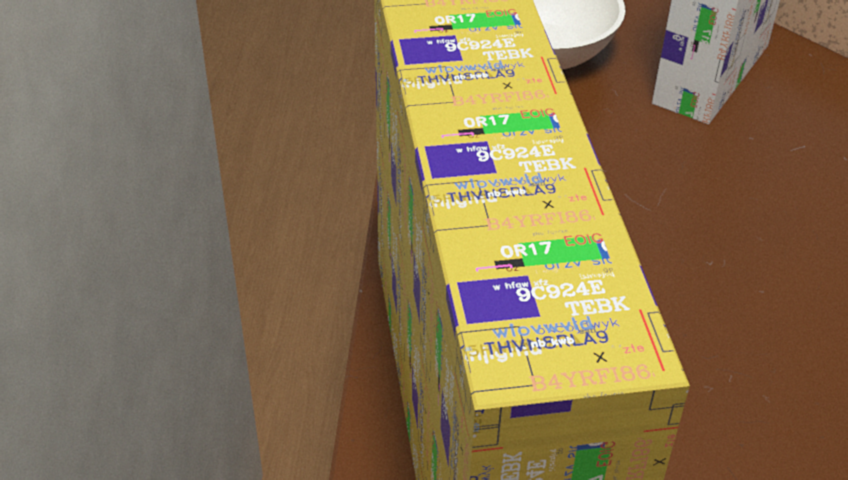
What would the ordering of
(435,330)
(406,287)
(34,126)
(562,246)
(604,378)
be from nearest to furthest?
(604,378), (562,246), (435,330), (406,287), (34,126)

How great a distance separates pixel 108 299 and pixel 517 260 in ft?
1.762

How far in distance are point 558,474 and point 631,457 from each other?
0.020 meters

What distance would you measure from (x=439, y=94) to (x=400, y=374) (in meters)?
0.150

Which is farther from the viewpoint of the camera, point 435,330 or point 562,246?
point 435,330

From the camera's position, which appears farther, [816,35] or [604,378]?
[816,35]

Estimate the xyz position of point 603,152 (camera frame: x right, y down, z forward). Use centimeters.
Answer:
(9.5, -4.7, 60.9)

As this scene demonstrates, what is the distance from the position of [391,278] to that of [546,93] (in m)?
0.135

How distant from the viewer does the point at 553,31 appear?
68.4 centimetres

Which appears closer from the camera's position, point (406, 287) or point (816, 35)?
point (406, 287)

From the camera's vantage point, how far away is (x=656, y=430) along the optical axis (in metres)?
0.303

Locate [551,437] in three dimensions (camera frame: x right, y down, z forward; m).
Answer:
(0.033, 0.051, 0.298)

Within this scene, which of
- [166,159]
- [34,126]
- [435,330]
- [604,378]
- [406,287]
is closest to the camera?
[604,378]

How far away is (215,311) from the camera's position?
114.1cm

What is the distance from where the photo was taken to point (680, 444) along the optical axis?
1.551 feet

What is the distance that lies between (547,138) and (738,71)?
1.036 ft

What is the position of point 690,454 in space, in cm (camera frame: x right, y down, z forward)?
(10.9, 8.8, 46.9)

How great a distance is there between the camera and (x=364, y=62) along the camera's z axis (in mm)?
2143

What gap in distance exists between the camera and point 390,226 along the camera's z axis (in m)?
0.466

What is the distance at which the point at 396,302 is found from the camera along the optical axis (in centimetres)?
47.1

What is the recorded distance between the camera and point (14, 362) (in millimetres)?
638

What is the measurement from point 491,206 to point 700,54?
0.306 m

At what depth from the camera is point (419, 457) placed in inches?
17.16
